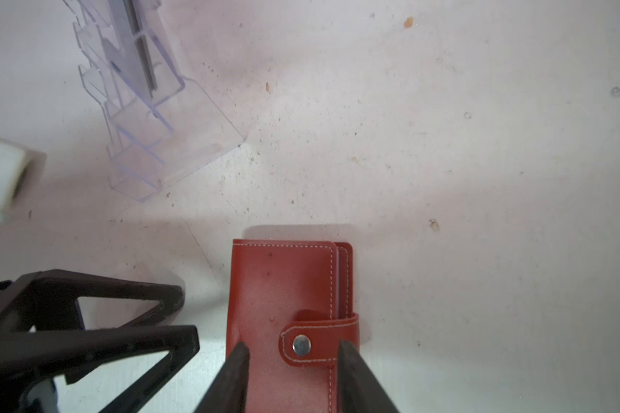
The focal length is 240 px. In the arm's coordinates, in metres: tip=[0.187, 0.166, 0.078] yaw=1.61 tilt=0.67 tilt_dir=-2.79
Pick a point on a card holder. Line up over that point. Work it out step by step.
Card holder: at (283, 300)
Spot straight below the gripper: (304, 328)
Gap right in the picture ≈ -0.015 m
Gap up in the picture ≈ 0.012 m
Picture right, in the arm's axes = (cos(yaw), sin(yaw)) = (cos(1.61), sin(1.61)) = (-0.039, 0.999)
Picture up, in the arm's axes = (-sin(yaw), cos(yaw)) = (-0.999, -0.039)
Move = gap right · picture right + gap up · picture up = -0.015 · (-0.039, 0.999) + 0.012 · (-0.999, -0.039) = (-0.011, -0.015) m
Goal = tip + move = (0.187, 0.166) + (-0.011, -0.015) = (0.176, 0.151) m
Length of the move = √((-0.011)² + (-0.015)²) = 0.019 m
Lined up already (within 0.02 m)? 0.019 < 0.02, so yes
